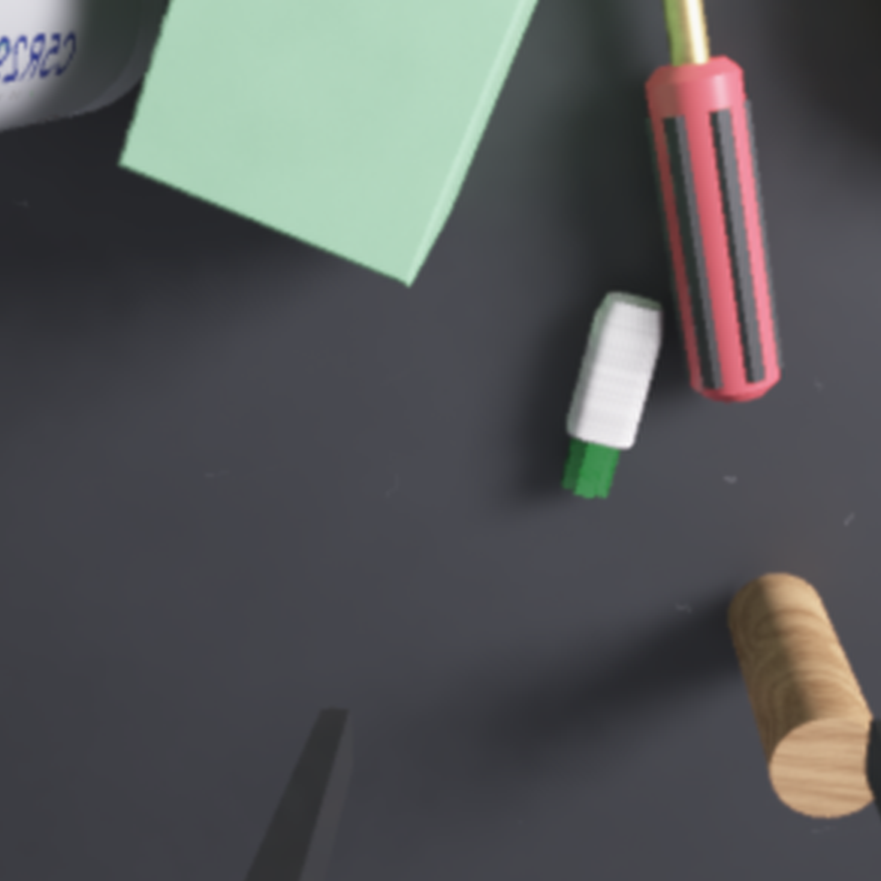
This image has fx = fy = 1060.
In the robot's wrist image, does the tool tip move up or down to aim at the screwdriver? Return JSON.
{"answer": "up"}
What's the left-right separation from the fingertips to the cylinder, in centimeters? Return JSON. Positive means right.
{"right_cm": 4.8}
find the forward offset of the plug from the fingertips along the gripper's axis
(Unit: centimeters) Return JSON.
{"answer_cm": 11.5}
If the gripper were to line up with the screwdriver, would it shift left or right? Return JSON.
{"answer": "right"}
What's the depth of the cylinder in this frame, in centimeters? Return JSON.
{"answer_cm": 23.4}
What's the sideways correction so the jaws line up with the plug, in centimeters? Return JSON. Use signs: + is right.
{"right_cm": 0.7}
